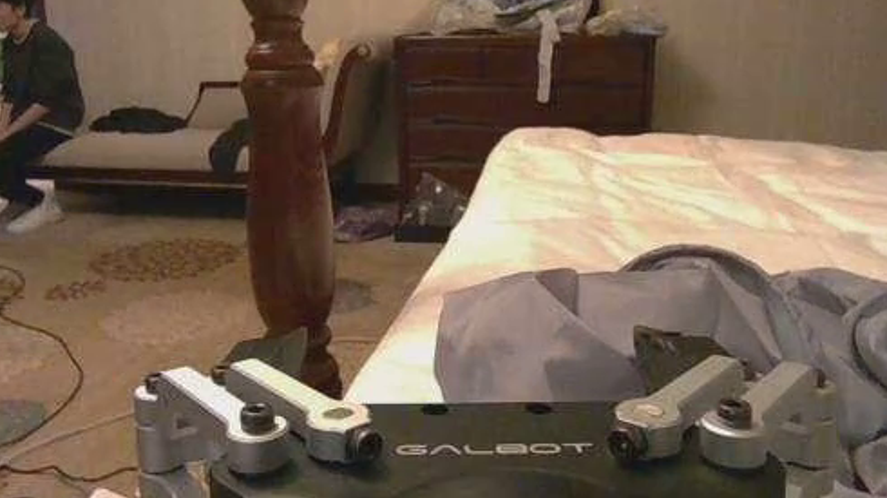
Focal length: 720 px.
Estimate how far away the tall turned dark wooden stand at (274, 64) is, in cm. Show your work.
Actual size ≈ 7.1 cm
Opposite edges: (247, 67), (313, 62)
Size in the image = sqrt((313 - 247)^2 + (67 - 62)^2) = 66 px
Distance from the camera = focal length * actual size / size in the image = 720 * 7.1 / 66 = 77.5 cm
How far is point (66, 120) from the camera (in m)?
3.483
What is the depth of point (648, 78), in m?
3.195
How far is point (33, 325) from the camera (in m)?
2.236
